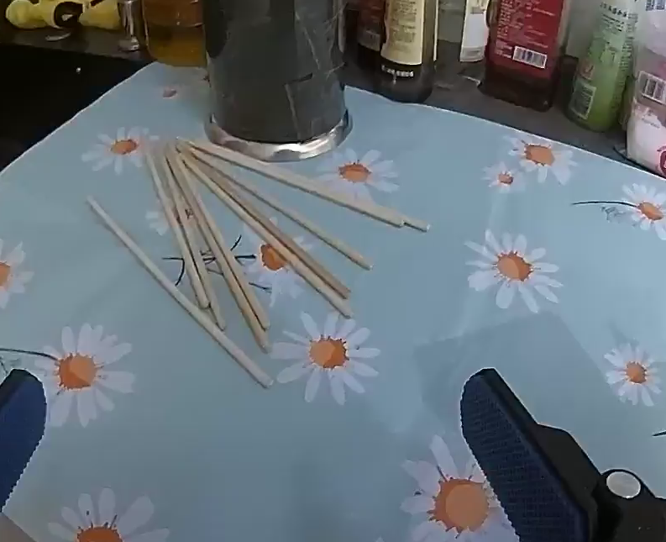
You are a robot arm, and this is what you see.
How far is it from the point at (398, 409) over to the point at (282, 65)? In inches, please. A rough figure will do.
9 inches
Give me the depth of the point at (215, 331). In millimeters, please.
271 millimeters
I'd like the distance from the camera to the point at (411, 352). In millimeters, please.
271 millimeters
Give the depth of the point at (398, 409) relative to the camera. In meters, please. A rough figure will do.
0.25 meters
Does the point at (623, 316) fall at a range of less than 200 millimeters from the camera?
no
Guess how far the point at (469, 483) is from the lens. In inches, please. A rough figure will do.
9 inches
